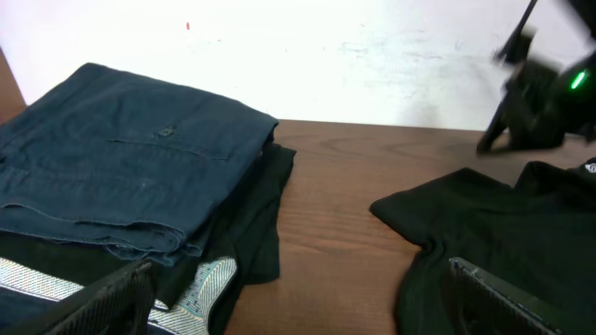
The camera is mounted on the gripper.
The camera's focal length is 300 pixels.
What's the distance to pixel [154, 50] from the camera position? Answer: about 54.3 centimeters
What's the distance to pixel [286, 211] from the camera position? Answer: about 37.1 centimeters
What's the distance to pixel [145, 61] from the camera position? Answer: about 55.4 centimeters
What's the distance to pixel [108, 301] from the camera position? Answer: about 7.1 centimeters
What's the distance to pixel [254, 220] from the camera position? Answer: about 30.4 centimeters
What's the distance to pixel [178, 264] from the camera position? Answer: about 23.1 centimeters
